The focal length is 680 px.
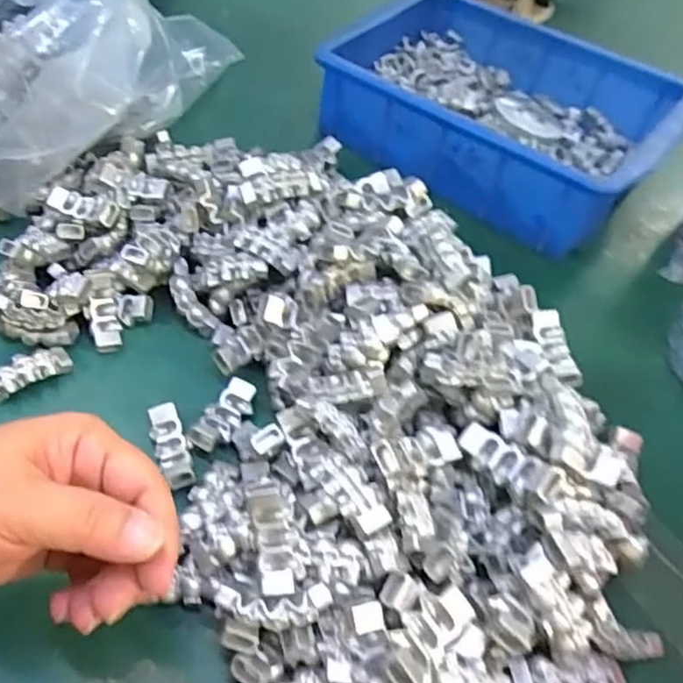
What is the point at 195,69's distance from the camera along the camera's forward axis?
1.819 ft

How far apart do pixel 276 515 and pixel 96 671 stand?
0.103 m

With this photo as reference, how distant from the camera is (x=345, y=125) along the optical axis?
0.540 metres

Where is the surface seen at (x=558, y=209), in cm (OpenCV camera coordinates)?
(14.3, -9.0, 47.9)

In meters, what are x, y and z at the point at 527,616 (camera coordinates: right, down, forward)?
(0.074, 0.113, 0.295)

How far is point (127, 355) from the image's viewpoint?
0.391m

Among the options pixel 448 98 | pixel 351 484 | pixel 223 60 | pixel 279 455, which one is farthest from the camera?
pixel 223 60

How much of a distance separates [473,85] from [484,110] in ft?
0.133

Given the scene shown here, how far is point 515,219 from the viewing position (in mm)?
501

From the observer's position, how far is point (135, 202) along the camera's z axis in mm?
418

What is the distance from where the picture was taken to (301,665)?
0.289 metres

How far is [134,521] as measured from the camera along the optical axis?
0.238 meters

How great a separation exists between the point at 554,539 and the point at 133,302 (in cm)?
26.0

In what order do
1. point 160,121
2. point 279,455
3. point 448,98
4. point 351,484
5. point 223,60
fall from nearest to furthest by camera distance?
point 351,484 < point 279,455 < point 160,121 < point 448,98 < point 223,60

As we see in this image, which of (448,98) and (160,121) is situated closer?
(160,121)

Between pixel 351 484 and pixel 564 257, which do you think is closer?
pixel 351 484

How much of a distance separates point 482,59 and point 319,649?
522 millimetres

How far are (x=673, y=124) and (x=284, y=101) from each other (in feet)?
1.033

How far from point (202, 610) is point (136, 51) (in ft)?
1.112

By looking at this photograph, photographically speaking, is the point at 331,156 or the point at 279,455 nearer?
the point at 279,455

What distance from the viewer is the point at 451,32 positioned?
0.608m

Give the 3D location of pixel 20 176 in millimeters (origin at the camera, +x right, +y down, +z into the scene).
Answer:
(-226, -116, 447)

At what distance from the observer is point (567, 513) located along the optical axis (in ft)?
1.019
